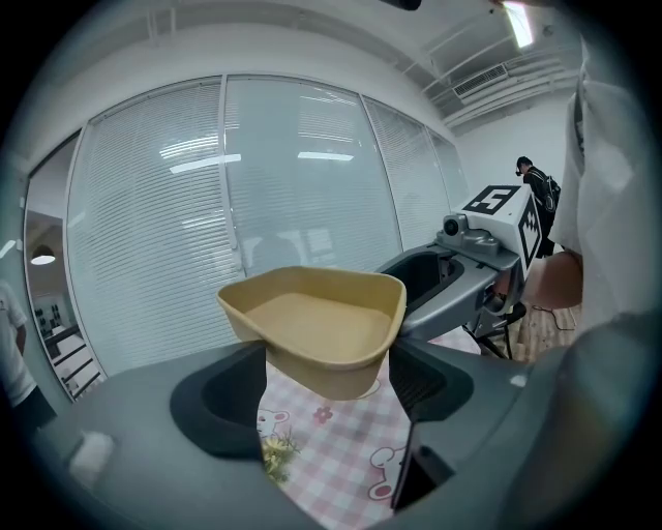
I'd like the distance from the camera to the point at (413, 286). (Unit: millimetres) Depth: 186 mm.
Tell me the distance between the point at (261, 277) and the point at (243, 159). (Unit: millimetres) roughly 821 mm
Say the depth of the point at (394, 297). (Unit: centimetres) Roughly 12.6 cm.
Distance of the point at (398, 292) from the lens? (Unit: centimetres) Somewhere near 12.3 cm.
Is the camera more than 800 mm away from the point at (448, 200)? Yes
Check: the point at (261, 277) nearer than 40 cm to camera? Yes
